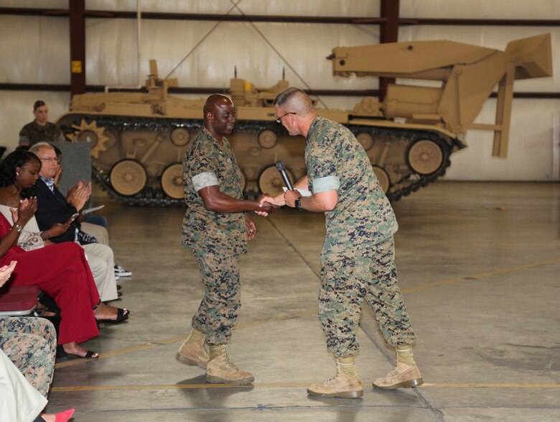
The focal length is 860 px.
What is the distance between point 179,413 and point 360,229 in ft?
4.88

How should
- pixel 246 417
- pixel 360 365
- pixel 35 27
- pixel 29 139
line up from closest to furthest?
pixel 246 417 < pixel 360 365 < pixel 29 139 < pixel 35 27

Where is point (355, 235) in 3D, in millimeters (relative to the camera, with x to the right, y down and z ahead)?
(446, 144, 5066)

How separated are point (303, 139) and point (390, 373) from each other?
1134 cm

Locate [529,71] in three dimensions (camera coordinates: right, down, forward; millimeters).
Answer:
(4973, -2777, 17156)

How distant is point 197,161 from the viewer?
5461 millimetres

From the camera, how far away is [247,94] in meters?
16.8

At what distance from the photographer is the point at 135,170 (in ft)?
53.7

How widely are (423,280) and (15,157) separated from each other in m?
4.61

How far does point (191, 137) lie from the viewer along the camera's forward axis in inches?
653

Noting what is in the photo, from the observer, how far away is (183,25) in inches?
834

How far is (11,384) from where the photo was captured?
339cm

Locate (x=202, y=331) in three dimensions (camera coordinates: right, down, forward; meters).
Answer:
(-0.53, 0.82, 5.88)

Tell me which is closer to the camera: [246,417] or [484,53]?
[246,417]

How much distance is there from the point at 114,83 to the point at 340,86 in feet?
18.7

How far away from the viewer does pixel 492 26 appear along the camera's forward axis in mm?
22281

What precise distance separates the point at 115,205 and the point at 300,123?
12.1m

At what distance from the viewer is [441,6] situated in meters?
22.3

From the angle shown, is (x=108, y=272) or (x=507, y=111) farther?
(x=507, y=111)

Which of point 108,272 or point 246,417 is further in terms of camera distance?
point 108,272

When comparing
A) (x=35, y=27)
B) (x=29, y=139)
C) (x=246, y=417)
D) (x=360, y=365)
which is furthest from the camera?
(x=35, y=27)

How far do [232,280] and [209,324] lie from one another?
0.32 meters

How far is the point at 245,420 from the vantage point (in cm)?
482
